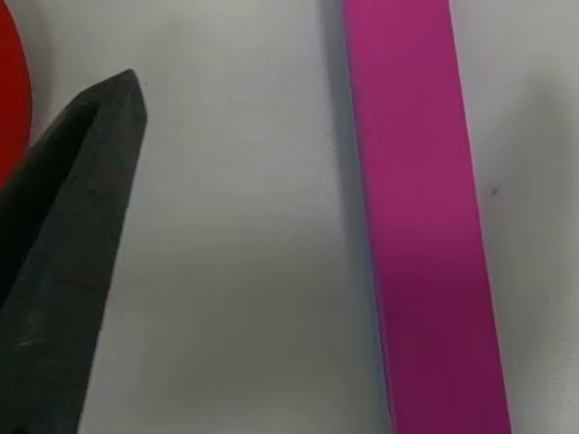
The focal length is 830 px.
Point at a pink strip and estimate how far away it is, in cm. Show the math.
Pixel: (417, 212)
Endpoints: (364, 222), (479, 206)
Size in pixels = √((479 - 364)² + (222 - 206)²) = 116 px
Actual size ≈ 2.1 cm
Depth = focal length · actual size / size in pixels = 830 · 2.1 / 116 = 15.0 cm
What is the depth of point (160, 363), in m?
0.136
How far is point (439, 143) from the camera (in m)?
0.145
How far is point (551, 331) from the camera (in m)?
0.154
